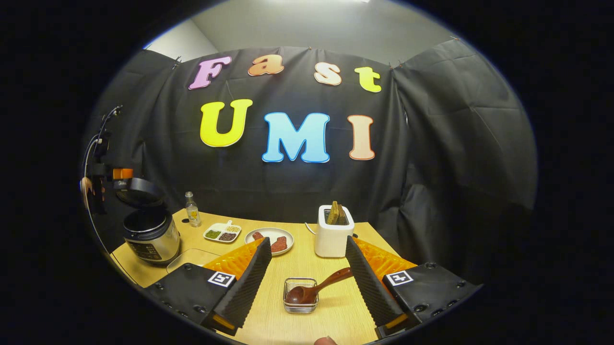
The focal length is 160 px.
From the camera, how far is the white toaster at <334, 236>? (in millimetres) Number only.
448
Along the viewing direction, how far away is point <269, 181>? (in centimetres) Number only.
82.3
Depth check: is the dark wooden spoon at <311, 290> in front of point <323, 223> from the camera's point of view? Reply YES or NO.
YES
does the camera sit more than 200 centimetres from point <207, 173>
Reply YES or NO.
NO
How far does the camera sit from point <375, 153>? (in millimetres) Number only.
892
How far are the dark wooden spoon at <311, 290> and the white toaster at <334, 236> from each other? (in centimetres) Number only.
24.2
